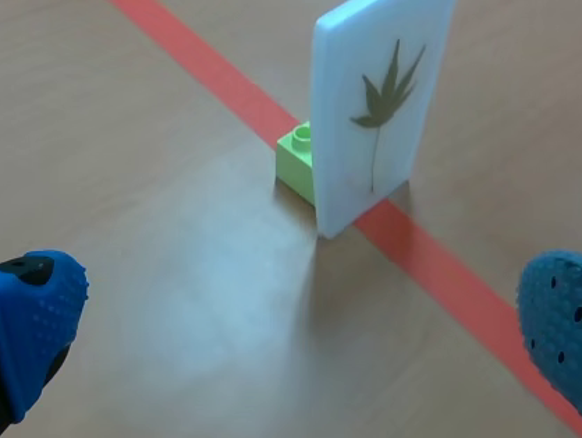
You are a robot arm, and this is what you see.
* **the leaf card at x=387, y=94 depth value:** 17.2 cm
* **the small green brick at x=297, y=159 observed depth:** 20.7 cm
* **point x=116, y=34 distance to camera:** 27.0 cm
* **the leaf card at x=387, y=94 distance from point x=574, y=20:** 18.2 cm
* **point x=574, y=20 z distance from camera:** 29.6 cm
